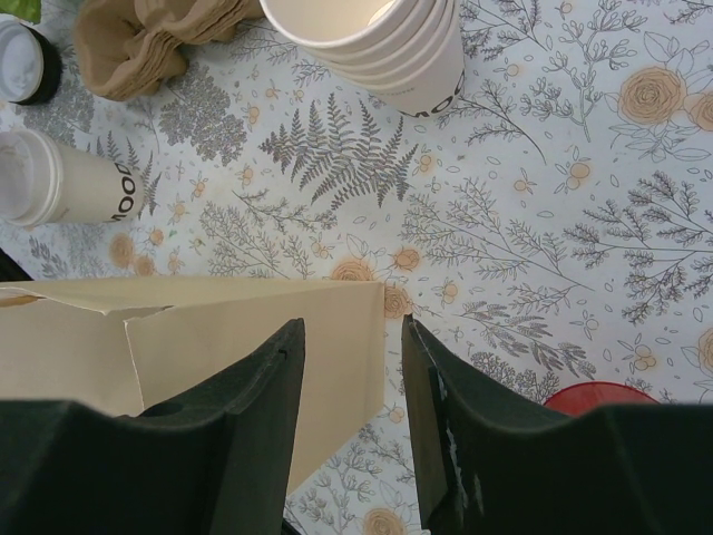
Suppose the image is mirrored so that its top and bottom trade places. Is the paper bag at (132, 329) then on the right or left side? -> left
Which side should I shove the paper bag at (132, 329) from, right or left, so it slides out of the frame across the closer side edge? -> right
To push the coffee cup at (52, 183) off the nearer of the photo's left and right edges, which side of it do I poke, right or left? -> right
Suppose you stand behind the camera facing the same way. Which shoulder, right or left, is the coffee cup at (52, 183) closer to? -> left
